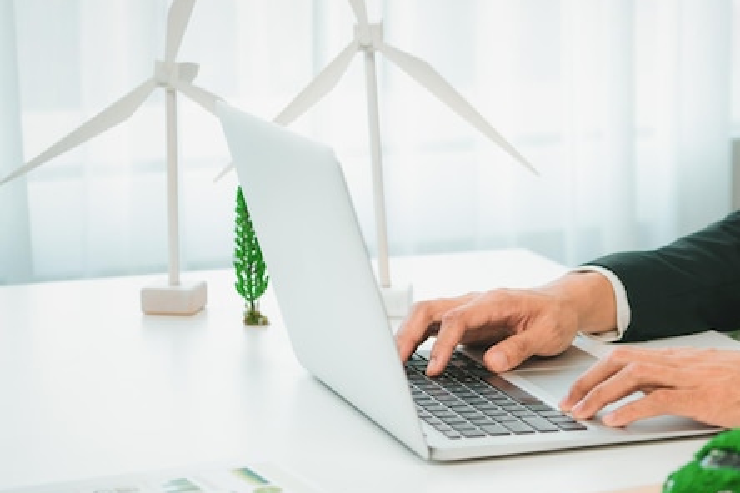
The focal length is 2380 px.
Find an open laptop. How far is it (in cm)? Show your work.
Location: (362, 322)
Edges: (217, 112), (577, 447)
Size in pixels = sqrt((577 - 217)^2 + (447 - 112)^2) = 492 px
Actual size: about 38.0 cm
Distance from the camera = focal length * actual size / size in pixels = 2380 * 38.0 / 492 = 183.8 cm
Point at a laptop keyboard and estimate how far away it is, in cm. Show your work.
Location: (479, 402)
Edges: (410, 383), (585, 428)
Size in pixels = sqrt((585 - 410)^2 + (428 - 383)^2) = 181 px
Actual size: about 14.3 cm
Distance from the camera = focal length * actual size / size in pixels = 2380 * 14.3 / 181 = 188.0 cm
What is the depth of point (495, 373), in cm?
198.4
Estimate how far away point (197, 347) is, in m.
2.141
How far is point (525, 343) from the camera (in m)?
2.004
